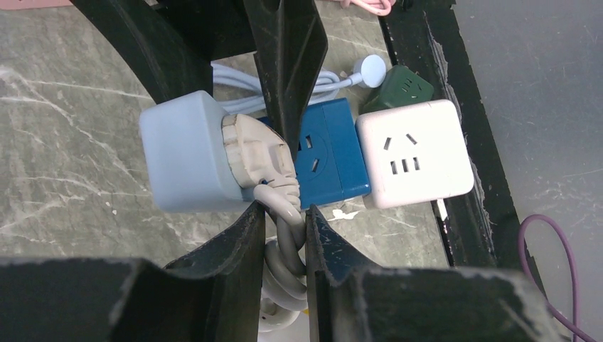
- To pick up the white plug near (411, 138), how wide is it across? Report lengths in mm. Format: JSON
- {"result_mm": 56}
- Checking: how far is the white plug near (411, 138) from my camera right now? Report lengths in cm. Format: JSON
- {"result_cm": 17.2}
